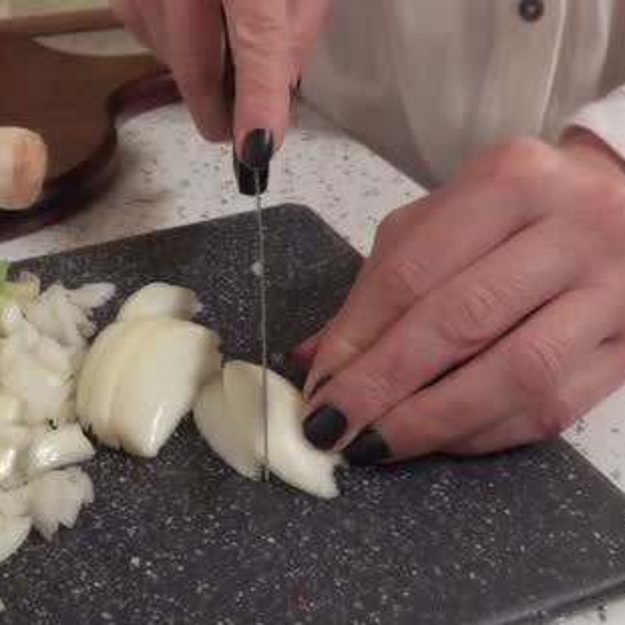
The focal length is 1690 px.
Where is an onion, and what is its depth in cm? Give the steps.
Position in the image: (282, 431)
Edges: (212, 382), (336, 495)
Size in the image = sqrt((336 - 212)**2 + (495 - 382)**2) = 168 px
Real size ~ 6.9 cm
Distance from the camera = focal length * real size / size in the image = 1690 * 6.9 / 168 = 69.4 cm
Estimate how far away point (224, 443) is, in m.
0.702
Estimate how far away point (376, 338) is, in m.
0.698
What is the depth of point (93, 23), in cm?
119.0
